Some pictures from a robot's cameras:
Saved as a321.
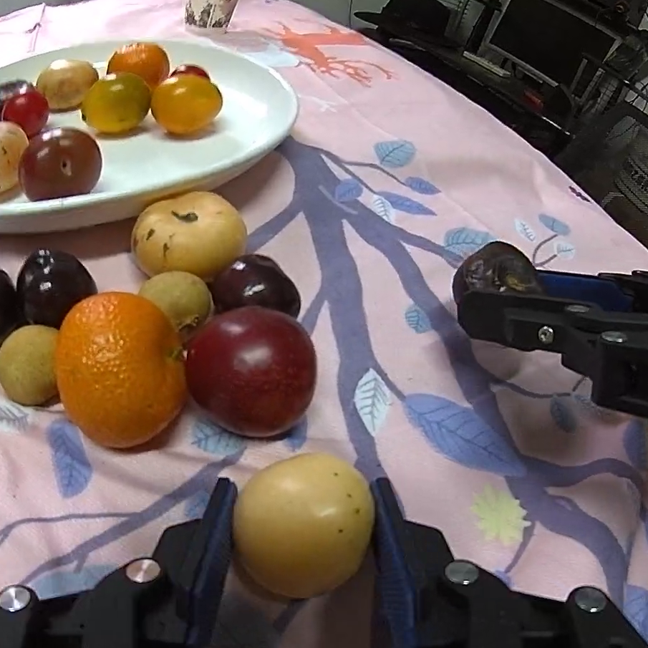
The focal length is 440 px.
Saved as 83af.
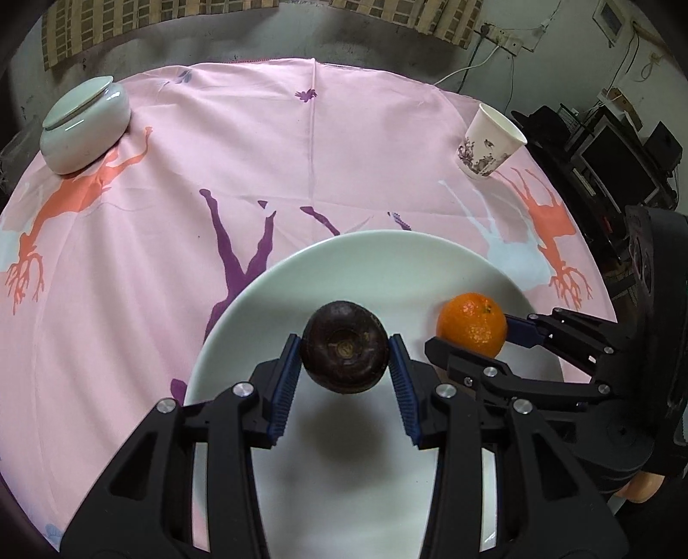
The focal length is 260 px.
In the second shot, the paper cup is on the right.
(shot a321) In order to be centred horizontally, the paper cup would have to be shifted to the right.
